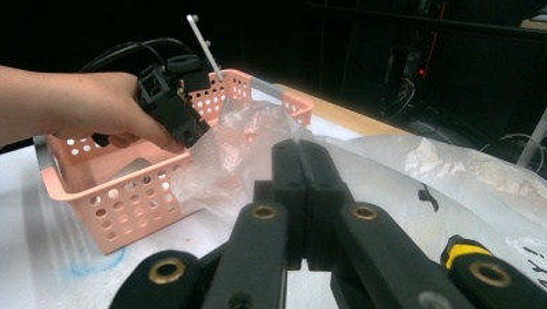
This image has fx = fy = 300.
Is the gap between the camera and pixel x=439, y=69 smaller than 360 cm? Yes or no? yes
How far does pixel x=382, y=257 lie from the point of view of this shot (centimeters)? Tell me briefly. Roughly 5.6 cm.
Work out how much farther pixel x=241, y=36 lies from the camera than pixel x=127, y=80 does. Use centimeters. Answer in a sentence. Pixel x=241, y=36 is farther by 111.9 cm.
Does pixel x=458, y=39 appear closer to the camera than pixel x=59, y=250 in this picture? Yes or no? no
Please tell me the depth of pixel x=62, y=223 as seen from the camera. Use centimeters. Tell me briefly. 32.5 cm.
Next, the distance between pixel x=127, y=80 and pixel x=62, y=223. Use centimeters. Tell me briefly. Approximately 17.4 cm.
